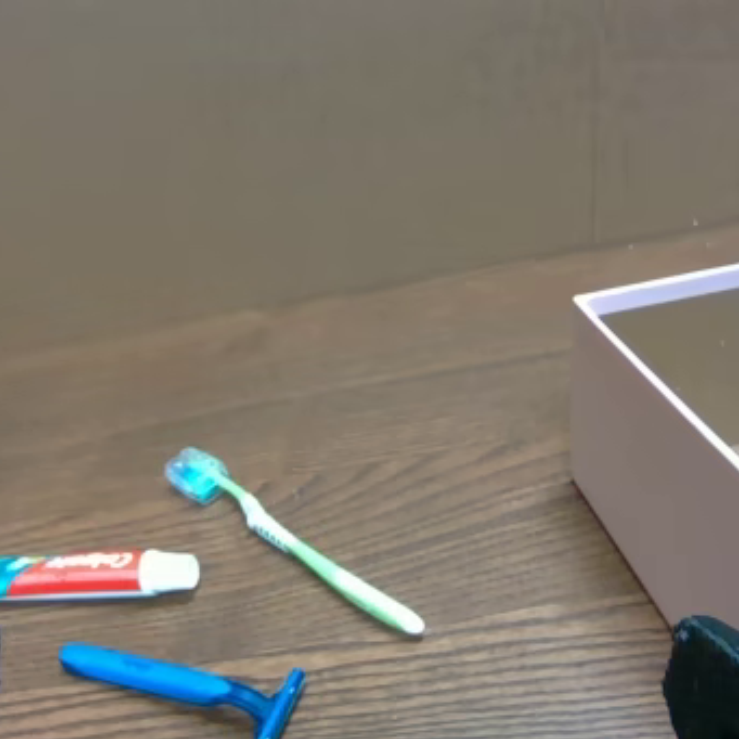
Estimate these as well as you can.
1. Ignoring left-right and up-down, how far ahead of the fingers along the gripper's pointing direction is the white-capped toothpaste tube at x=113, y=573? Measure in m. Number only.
0.195
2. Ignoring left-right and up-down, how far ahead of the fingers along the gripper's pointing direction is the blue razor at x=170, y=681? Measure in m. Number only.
0.130
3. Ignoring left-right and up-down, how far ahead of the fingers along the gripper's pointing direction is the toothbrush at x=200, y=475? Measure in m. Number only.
0.271
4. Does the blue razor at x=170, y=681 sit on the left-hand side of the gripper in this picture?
yes
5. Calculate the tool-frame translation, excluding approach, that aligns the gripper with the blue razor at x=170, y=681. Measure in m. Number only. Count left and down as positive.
[0.063, 0.156]
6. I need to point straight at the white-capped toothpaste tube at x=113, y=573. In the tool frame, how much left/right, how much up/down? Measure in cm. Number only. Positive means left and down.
[10.4, 15.5]
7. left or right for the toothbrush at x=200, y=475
left
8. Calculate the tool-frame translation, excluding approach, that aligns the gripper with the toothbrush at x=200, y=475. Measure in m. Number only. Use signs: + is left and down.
[0.074, 0.149]
